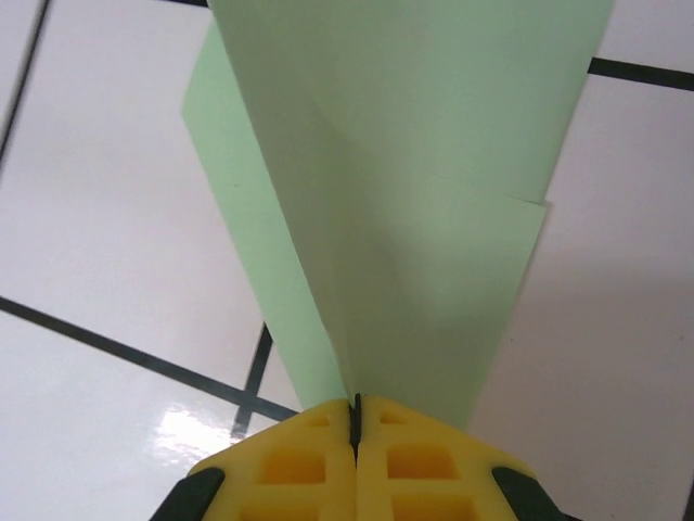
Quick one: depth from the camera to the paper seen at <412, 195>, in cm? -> 10.3cm
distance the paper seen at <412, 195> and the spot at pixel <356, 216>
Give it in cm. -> 1.5cm
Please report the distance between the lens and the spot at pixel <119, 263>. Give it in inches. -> 4.7in
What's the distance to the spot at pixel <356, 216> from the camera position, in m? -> 0.106m
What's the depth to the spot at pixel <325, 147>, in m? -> 0.109m
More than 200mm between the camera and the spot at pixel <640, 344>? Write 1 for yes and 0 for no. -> 0
